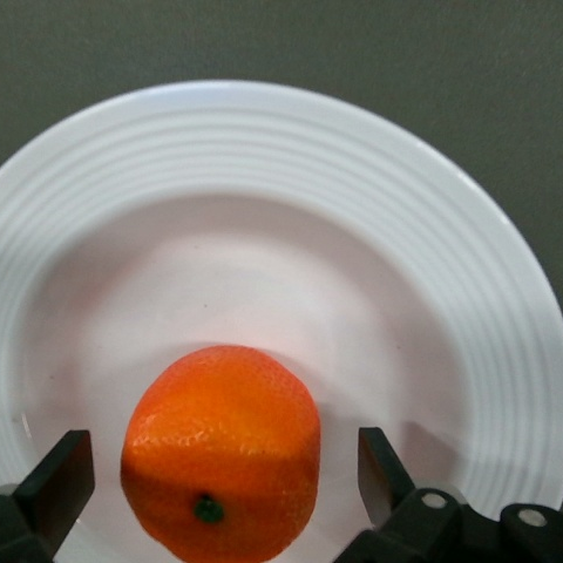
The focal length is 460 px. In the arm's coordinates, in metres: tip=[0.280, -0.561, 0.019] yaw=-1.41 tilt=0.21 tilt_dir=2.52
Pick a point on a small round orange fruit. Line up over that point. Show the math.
Small round orange fruit: pixel (222, 453)
Spot straight below the gripper: (227, 458)
Error right in the image ≈ 0.007 m
Error up in the image ≈ 0.022 m
Image right, in the arm's axes = (cos(yaw), sin(yaw)) = (cos(-1.41), sin(-1.41)) = (0.160, -0.987)
Image up, in the arm's axes = (-sin(yaw), cos(yaw)) = (0.987, 0.160)
Move = error right · image right + error up · image up = 0.007 · (0.160, -0.987) + 0.022 · (0.987, 0.160) = (0.023, -0.003) m
Target = tip + move = (0.280, -0.561) + (0.023, -0.003) = (0.303, -0.564) m
Distance to move = √(0.023² + (-0.003)²) = 0.023 m
Lined up before moving (within 0.02 m)? 0.023 ≥ 0.02, so no
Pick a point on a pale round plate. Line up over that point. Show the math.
Pale round plate: pixel (252, 154)
Spot straight below the gripper: (227, 458)
Error right in the image ≈ 0.012 m
Error up in the image ≈ 0.105 m
Image right, in the arm's axes = (cos(yaw), sin(yaw)) = (cos(-1.41), sin(-1.41)) = (0.160, -0.987)
Image up, in the arm's axes = (-sin(yaw), cos(yaw)) = (0.987, 0.160)
Move = error right · image right + error up · image up = 0.012 · (0.160, -0.987) + 0.105 · (0.987, 0.160) = (0.106, 0.005) m
Target = tip + move = (0.280, -0.561) + (0.106, 0.005) = (0.386, -0.556) m
Distance to move = √(0.106² + 0.005²) = 0.106 m
Lined up before moving (within 0.02 m)? 0.106 ≥ 0.02, so no
